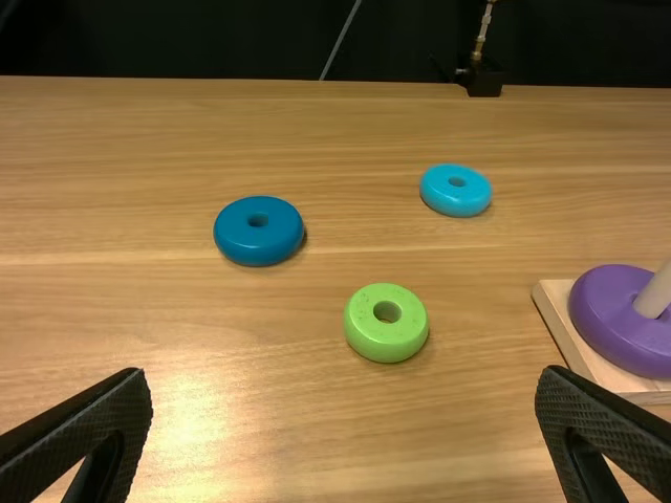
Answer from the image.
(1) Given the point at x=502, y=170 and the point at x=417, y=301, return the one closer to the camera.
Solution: The point at x=417, y=301
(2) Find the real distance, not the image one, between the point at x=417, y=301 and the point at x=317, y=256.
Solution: 89mm
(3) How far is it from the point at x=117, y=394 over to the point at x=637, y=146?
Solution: 589mm
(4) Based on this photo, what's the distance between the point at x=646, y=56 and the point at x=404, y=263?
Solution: 708mm
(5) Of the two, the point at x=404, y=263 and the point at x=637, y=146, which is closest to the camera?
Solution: The point at x=404, y=263
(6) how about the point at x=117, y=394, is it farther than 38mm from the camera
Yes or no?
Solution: Yes
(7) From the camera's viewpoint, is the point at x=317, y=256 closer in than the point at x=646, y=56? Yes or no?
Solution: Yes
